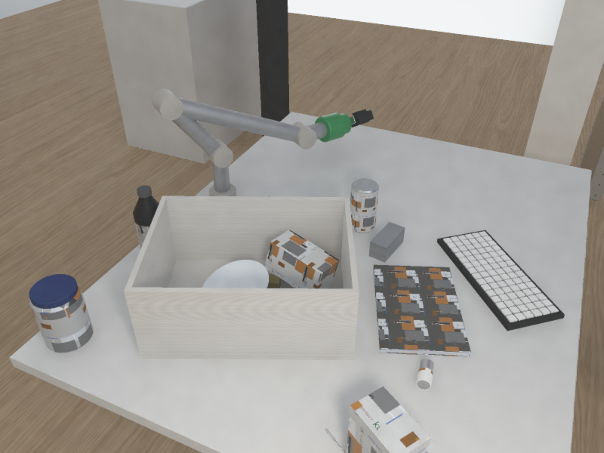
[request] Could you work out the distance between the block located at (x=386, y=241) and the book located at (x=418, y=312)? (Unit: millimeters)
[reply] approx. 202 mm
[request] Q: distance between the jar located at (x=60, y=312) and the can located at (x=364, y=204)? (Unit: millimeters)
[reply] approx. 692 mm
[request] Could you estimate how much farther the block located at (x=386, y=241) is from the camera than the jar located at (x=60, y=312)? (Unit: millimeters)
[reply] approx. 271 mm
